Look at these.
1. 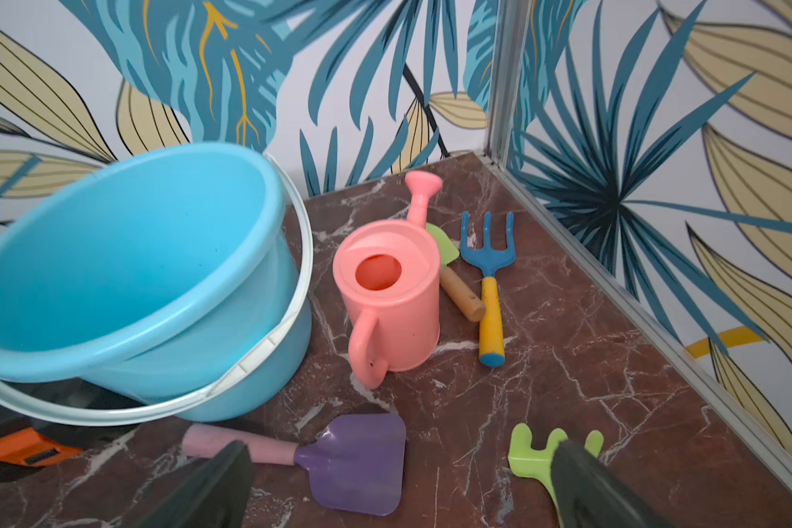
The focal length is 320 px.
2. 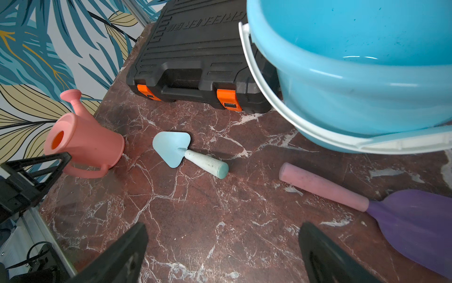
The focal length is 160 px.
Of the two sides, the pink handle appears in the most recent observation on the right.
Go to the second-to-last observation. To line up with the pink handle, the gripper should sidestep left.
